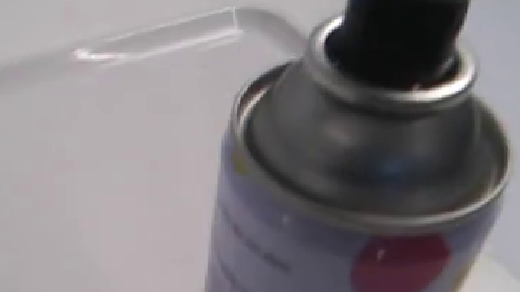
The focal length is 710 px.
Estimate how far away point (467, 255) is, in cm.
14.2
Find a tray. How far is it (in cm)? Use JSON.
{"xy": [31, 195], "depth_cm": 32.2}
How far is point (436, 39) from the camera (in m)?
0.126
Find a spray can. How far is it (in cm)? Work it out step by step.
Pixel: (364, 175)
Edges: (223, 146), (468, 268)
Apparent size = √((468 - 223)² + (268 - 146)²) = 274 px
Actual size ≈ 5.6 cm
Distance from the camera = focal length · actual size / apparent size = 710 · 5.6 / 274 = 14.5 cm
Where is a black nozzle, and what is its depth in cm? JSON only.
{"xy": [393, 41], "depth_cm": 12.7}
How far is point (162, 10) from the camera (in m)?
0.444
